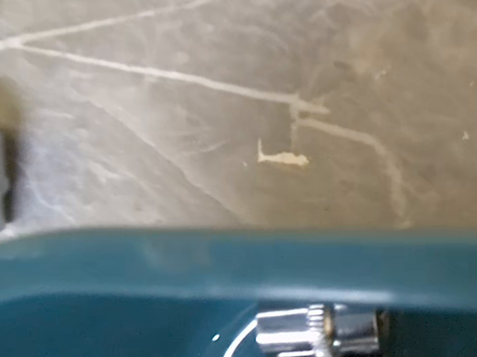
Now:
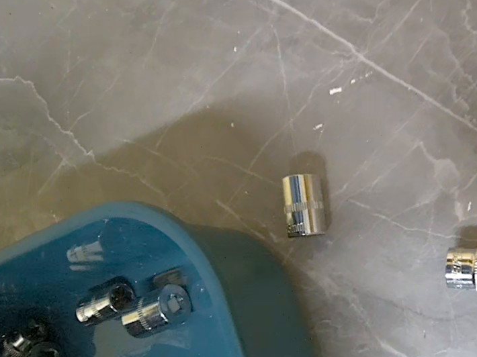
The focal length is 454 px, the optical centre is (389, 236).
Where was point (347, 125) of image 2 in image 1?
out of view
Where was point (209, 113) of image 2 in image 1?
out of view
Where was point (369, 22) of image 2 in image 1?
out of view
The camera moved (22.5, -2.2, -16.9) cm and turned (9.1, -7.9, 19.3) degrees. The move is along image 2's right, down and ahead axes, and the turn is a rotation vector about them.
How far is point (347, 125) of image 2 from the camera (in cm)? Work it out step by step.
Same point in image 1: out of view, so can't triangulate
Depth ≈ 21.0 cm
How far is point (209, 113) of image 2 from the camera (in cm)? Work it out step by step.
Same point in image 1: out of view, so can't triangulate
Depth ≈ 23.4 cm
